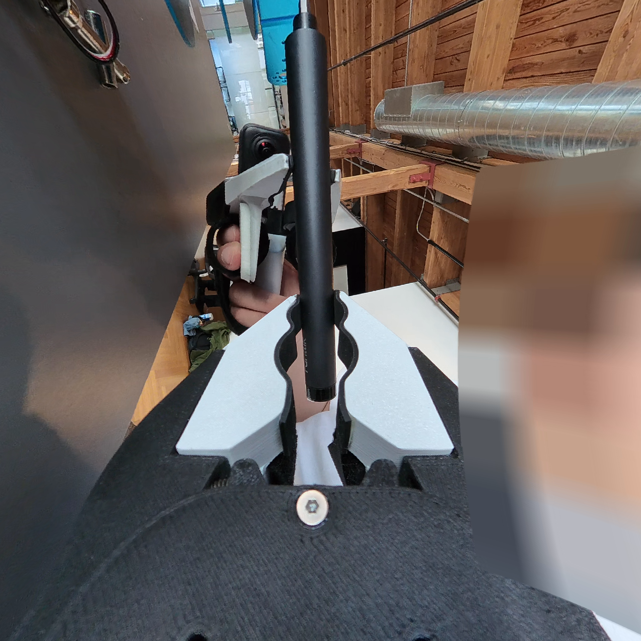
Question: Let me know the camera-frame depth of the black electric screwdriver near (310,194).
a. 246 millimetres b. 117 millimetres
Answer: b

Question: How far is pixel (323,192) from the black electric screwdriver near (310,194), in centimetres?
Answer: 0.6 centimetres

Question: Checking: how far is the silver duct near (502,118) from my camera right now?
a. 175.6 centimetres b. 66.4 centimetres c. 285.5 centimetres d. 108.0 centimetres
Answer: a

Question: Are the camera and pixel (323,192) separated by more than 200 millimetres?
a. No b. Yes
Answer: a

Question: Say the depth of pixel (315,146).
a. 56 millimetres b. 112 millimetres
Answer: b

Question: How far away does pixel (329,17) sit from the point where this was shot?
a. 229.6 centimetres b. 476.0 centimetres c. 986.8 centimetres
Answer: b

